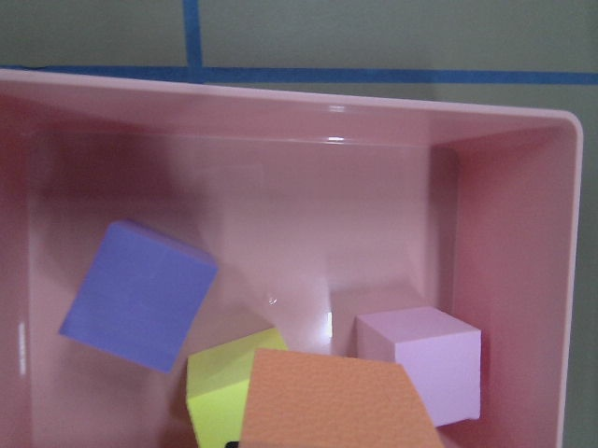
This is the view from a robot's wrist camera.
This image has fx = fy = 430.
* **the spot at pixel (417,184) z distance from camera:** 0.34 m
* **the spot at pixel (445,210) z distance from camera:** 0.35 m
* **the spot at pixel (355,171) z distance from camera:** 0.32 m
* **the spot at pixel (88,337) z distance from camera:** 0.23 m
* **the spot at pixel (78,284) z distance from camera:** 0.28 m
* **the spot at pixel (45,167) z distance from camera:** 0.27 m
